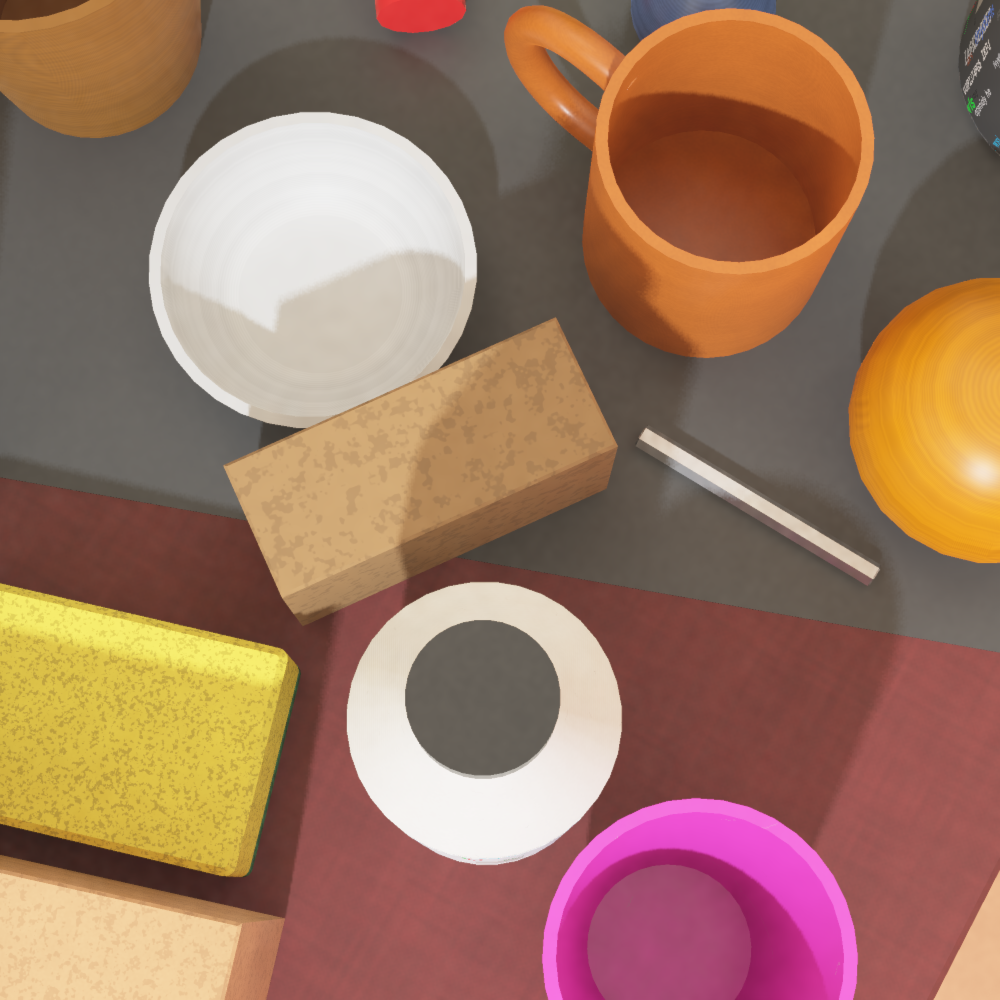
- Need to know how long the box @ 425,472 is before moving on.
- 0.090 metres
- Looking at the picture, what's the actual width of the mug @ 706,168?
- 0.073 metres
- How far away does the driver bit sit from the point where this was shot?
- 0.578 metres
